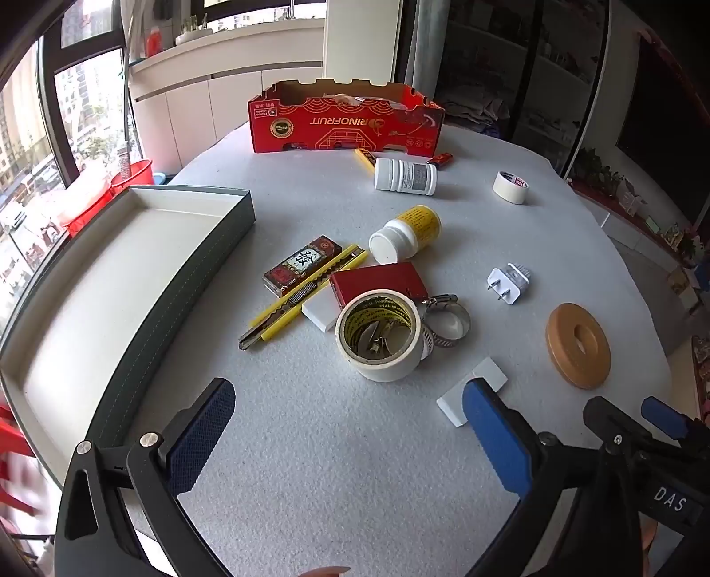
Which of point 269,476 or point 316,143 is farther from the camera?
point 316,143

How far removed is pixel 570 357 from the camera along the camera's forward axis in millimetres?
161

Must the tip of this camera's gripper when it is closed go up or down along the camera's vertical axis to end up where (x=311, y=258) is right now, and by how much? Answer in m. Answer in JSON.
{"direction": "up", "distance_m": 0.070}

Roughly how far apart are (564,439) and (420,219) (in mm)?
215

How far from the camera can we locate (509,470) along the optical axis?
0.204 feet

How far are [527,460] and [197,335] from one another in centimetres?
20.2

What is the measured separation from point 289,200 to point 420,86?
816 mm

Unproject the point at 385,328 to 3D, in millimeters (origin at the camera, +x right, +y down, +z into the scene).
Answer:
(25, 16, 177)

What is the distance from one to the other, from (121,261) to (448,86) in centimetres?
134.7

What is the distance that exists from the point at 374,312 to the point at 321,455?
9.4 cm

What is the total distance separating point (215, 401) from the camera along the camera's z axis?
89 millimetres

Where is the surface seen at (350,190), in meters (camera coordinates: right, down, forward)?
(0.003, -0.131, 0.299)

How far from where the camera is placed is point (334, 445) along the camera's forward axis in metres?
0.141

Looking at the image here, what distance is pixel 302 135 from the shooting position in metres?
0.350

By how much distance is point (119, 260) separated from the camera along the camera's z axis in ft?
0.685

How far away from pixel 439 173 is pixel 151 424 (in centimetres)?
43.4

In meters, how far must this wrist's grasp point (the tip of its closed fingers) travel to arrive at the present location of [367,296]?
0.050

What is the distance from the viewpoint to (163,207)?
0.263 metres

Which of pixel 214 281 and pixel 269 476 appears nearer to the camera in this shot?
pixel 269 476

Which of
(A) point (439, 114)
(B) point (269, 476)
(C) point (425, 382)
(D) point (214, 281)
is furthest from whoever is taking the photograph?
(A) point (439, 114)

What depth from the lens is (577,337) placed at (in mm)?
188

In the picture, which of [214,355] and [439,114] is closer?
[214,355]

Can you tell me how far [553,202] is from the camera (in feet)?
1.168

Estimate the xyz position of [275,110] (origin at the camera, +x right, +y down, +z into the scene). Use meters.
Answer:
(-0.104, -0.276, 0.310)

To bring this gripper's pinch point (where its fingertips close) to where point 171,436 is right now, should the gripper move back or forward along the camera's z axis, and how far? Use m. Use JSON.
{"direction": "back", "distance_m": 0.067}

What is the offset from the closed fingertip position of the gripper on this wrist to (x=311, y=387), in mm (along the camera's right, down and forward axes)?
(-23, 17, 31)

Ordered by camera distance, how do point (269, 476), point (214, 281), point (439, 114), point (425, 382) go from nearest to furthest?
point (269, 476) → point (425, 382) → point (214, 281) → point (439, 114)
